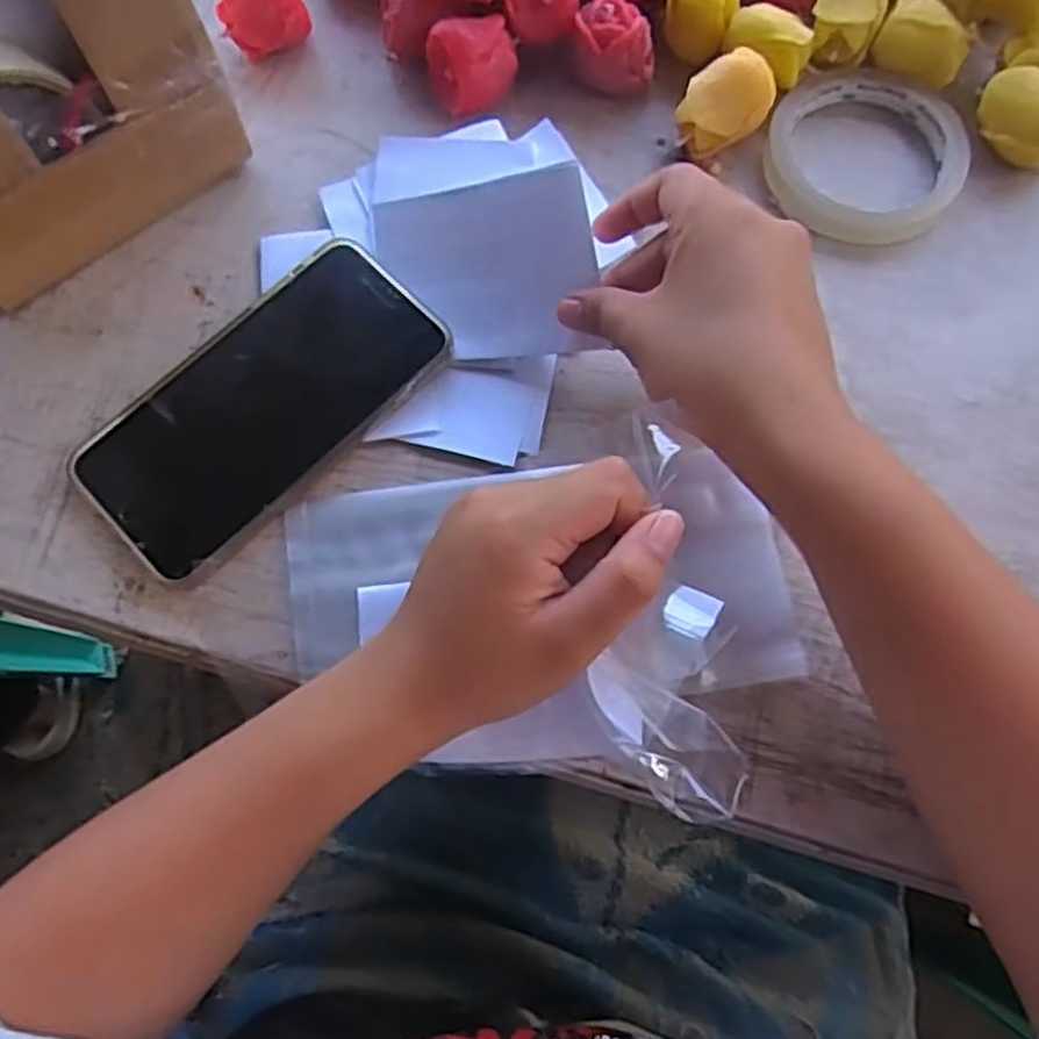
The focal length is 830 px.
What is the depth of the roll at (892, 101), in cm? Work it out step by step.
Endpoints: (762, 158), (971, 158)
True size ≈ 9.9 cm
Apparent size = 971 - 762 = 209 px
Distance = focal length × true size / apparent size = 830 × 9.9 / 209 = 39.3 cm
